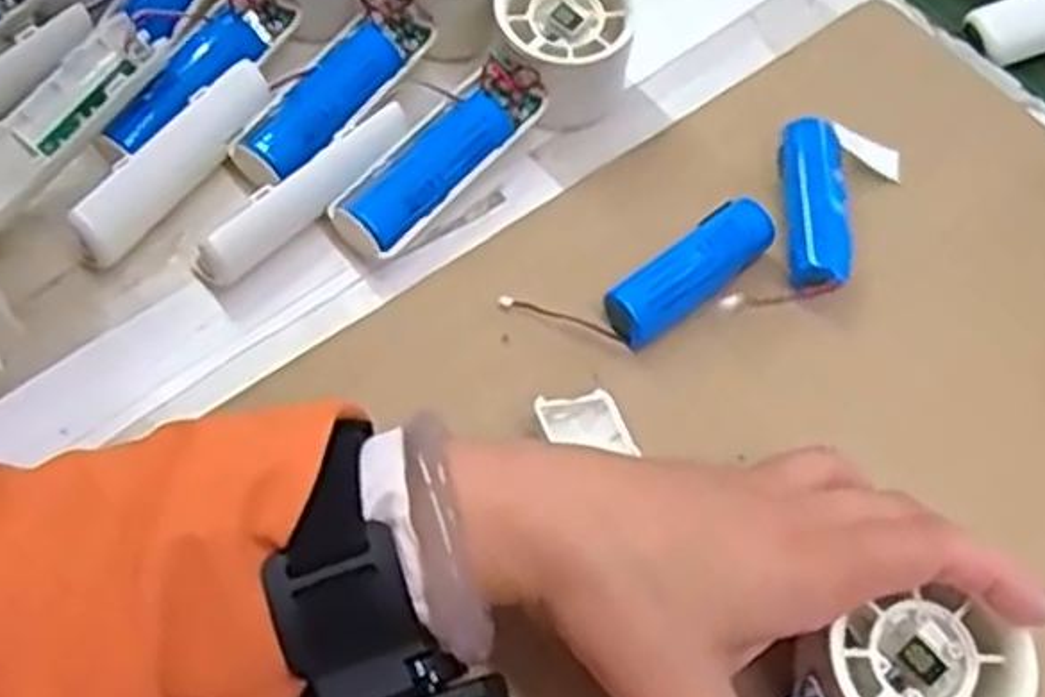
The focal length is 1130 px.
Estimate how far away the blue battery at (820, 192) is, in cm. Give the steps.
Opposite edges: (807, 116), (823, 287)
True size ≈ 6.9 cm
Size in the image = sqrt((823 - 807)^2 + (287 - 116)^2) = 172 px
Distance = focal length * true size / size in the image = 1130 * 6.9 / 172 = 45.3 cm
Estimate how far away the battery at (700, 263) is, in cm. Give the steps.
Opposite edges: (614, 329), (769, 213)
True size ≈ 7.4 cm
Size in the image = sqrt((769 - 614)^2 + (329 - 213)^2) = 194 px
Distance = focal length * true size / size in the image = 1130 * 7.4 / 194 = 43.1 cm
